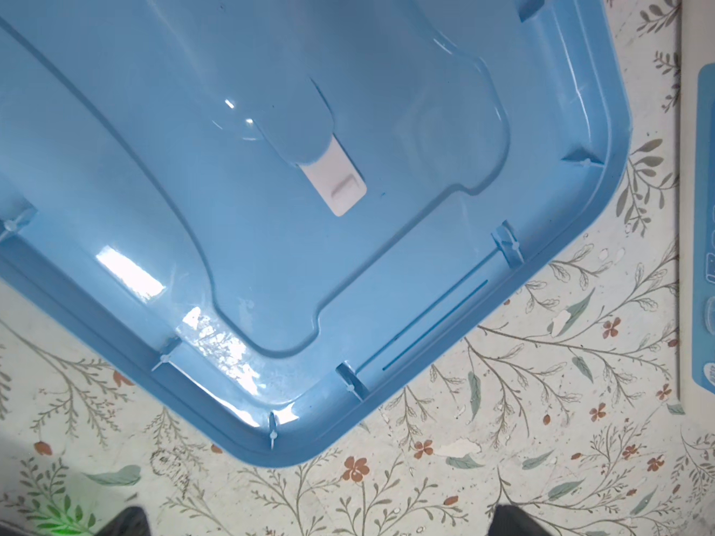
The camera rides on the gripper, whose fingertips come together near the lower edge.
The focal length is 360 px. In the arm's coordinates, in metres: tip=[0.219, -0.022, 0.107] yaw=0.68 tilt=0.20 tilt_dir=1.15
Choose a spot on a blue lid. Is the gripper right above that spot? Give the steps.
Blue lid: pixel (268, 190)
Where the gripper would land: (286, 350)
Offset right in the picture ≈ -0.005 m
Offset up in the picture ≈ 0.073 m
Picture right, in the arm's axes = (cos(yaw), sin(yaw)) = (cos(0.68), sin(0.68)) = (0.778, 0.629)
Picture up, in the arm's axes = (-sin(yaw), cos(yaw)) = (-0.629, 0.778)
Move = offset right · picture right + offset up · picture up = -0.005 · (0.778, 0.629) + 0.073 · (-0.629, 0.778) = (-0.050, 0.054) m
Goal = tip + move = (0.219, -0.022) + (-0.050, 0.054) = (0.169, 0.032) m
Length of the move = √((-0.050)² + 0.054²) = 0.074 m
Lined up (within 0.02 m)? 0.074 ≥ 0.02, so no
